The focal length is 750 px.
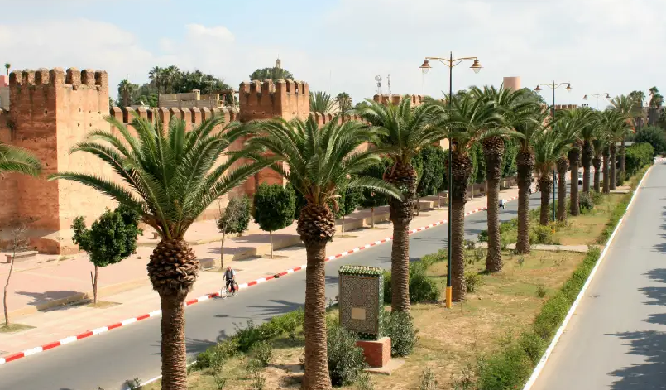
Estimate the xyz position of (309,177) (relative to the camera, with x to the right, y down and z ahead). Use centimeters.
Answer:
(-42, -31, 1318)

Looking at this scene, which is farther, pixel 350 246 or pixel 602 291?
pixel 350 246

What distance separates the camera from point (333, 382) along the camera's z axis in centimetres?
1397

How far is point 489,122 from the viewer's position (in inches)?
845

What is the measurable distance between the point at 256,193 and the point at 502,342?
14.3 metres

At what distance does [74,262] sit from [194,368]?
12.0 meters

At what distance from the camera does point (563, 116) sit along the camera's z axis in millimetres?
35962

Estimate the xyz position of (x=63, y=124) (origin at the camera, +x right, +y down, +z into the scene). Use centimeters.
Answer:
(-957, -249, 2641)

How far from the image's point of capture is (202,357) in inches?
572

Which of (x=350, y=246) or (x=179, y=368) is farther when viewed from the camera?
(x=350, y=246)

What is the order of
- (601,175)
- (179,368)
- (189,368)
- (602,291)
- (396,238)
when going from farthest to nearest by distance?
(601,175) > (602,291) > (396,238) > (189,368) > (179,368)

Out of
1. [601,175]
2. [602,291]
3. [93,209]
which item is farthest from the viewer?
[601,175]

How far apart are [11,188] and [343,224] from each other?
14.5 metres

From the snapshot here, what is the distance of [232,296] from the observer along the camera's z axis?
2163 centimetres

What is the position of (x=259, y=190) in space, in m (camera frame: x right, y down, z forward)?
(-2.80, -0.19, 28.35)

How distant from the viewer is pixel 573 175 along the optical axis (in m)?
38.7

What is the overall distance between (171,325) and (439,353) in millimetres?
6626

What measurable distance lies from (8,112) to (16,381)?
15706mm

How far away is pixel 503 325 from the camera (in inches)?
711

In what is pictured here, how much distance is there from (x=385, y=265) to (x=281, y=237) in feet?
20.4

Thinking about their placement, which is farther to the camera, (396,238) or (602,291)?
(602,291)

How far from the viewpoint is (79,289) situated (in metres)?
21.2

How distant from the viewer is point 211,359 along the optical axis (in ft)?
47.0
